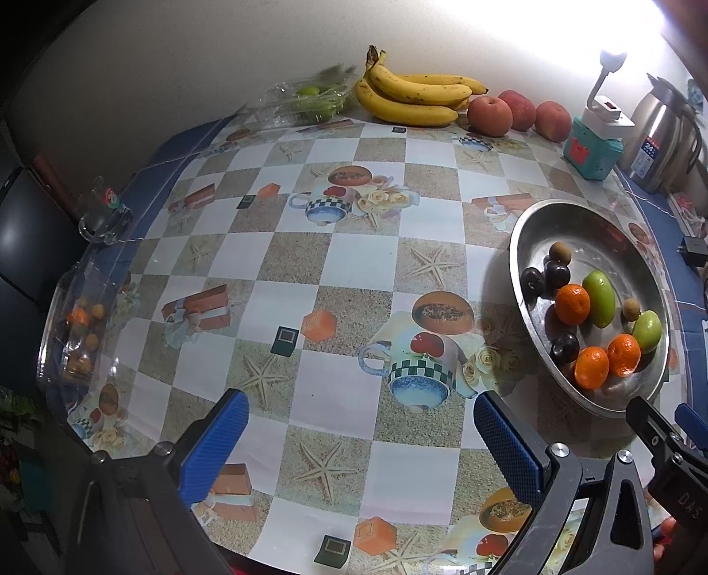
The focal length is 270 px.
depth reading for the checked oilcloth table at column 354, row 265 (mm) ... 251
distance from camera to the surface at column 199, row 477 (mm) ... 61
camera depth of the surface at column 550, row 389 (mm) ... 182
